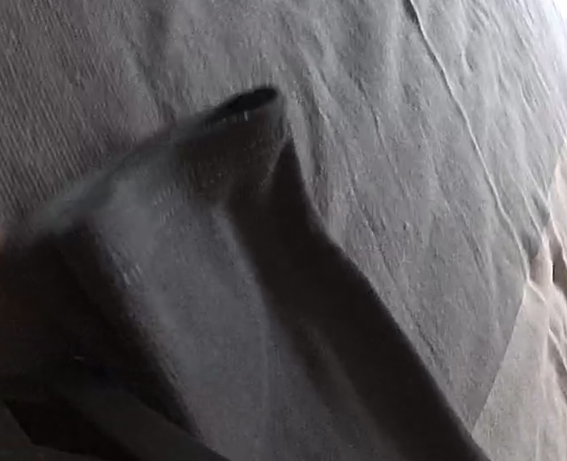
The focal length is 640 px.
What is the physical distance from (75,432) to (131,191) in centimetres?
5.8

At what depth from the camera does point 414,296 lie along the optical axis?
9.89 inches

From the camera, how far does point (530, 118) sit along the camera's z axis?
48.2 centimetres

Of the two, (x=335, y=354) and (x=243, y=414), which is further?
(x=335, y=354)

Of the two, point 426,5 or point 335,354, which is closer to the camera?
point 335,354

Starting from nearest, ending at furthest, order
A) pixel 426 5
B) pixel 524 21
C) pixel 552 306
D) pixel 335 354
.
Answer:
1. pixel 335 354
2. pixel 426 5
3. pixel 552 306
4. pixel 524 21

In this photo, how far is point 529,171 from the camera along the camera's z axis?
441 mm

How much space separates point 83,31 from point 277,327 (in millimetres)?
93

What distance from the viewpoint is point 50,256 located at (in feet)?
0.38

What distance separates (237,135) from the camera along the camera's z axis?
0.17 meters

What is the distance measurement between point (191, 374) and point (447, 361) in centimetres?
15.2

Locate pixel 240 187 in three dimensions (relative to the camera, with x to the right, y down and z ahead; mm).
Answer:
(-12, -11, 169)

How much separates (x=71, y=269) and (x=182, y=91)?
7.7 centimetres

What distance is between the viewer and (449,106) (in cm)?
32.8

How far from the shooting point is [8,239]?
0.13 metres

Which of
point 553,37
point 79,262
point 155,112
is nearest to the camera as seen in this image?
point 79,262

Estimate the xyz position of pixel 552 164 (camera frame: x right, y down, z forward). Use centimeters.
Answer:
(22.7, -5.5, 50.1)

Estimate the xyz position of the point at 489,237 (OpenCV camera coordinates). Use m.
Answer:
(0.111, 0.005, 0.330)

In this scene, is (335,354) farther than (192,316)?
Yes

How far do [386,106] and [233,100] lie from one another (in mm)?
103

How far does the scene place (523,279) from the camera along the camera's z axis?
356 mm

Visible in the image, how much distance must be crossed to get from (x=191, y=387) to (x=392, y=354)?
90mm

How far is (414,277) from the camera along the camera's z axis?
255 mm
